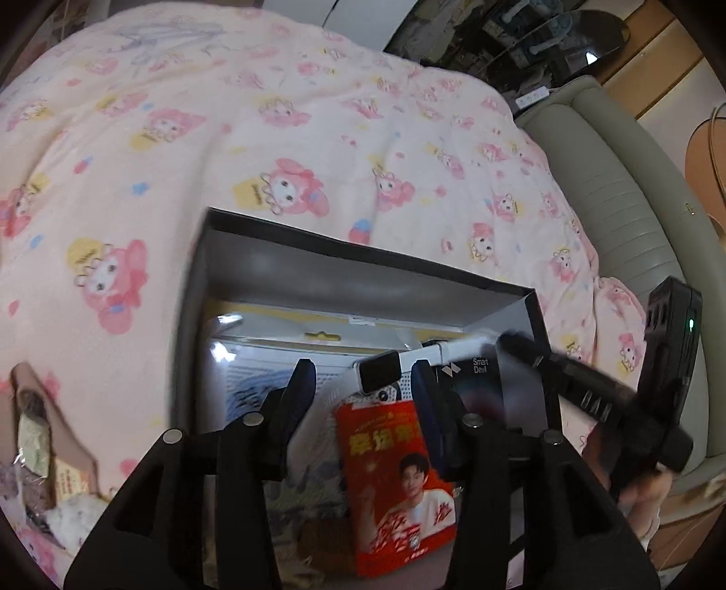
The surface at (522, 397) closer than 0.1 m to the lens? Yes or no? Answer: no
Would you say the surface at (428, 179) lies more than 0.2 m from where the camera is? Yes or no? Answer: yes
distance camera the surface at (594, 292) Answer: roughly 0.448 m
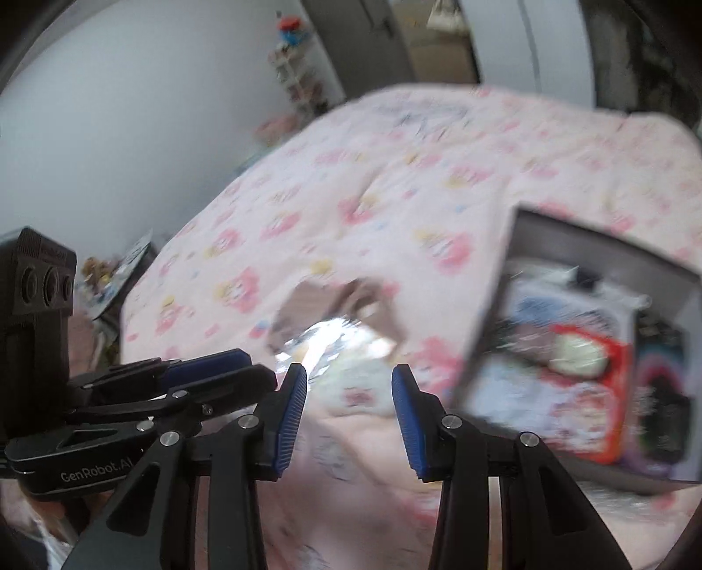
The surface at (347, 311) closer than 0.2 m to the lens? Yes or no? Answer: no
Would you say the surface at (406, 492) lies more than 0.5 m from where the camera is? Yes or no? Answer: no
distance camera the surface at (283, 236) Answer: roughly 0.497 m
